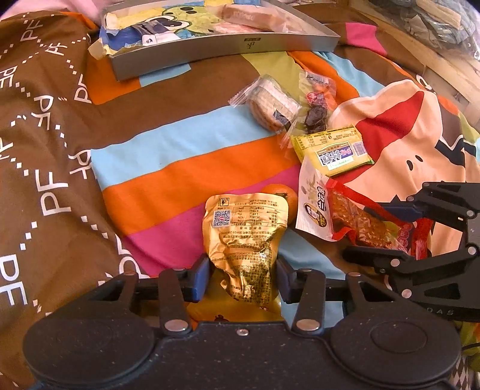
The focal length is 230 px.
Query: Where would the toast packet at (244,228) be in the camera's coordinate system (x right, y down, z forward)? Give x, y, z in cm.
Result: (0.1, 1.4, 14.7)
